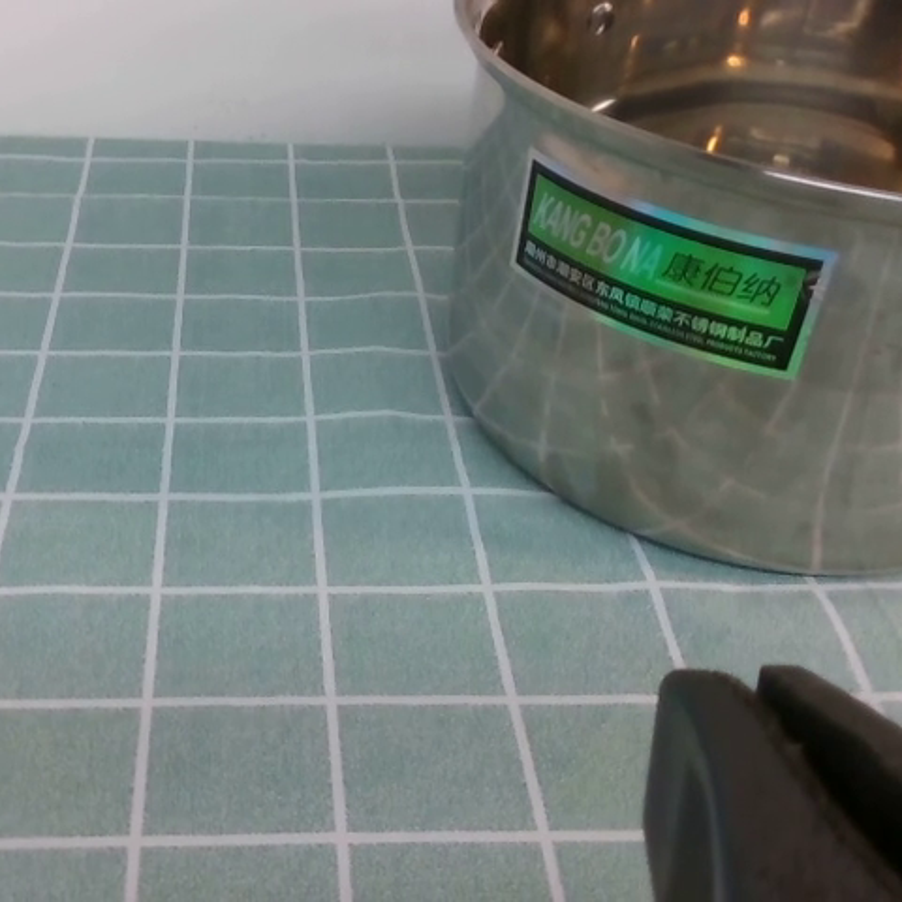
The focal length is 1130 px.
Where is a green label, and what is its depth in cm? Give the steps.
Position in the image: (724, 295)
Opposite edges: (521, 226), (810, 319)
Size in the image = √((810 − 521)² + (319 − 226)²) = 304 px
Physical size ≈ 8.4 cm
Distance = focal length × physical size / size in the image = 1130 × 8.4 / 304 = 31.2 cm
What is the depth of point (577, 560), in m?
0.358
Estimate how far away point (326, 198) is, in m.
0.555
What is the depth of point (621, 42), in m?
0.454
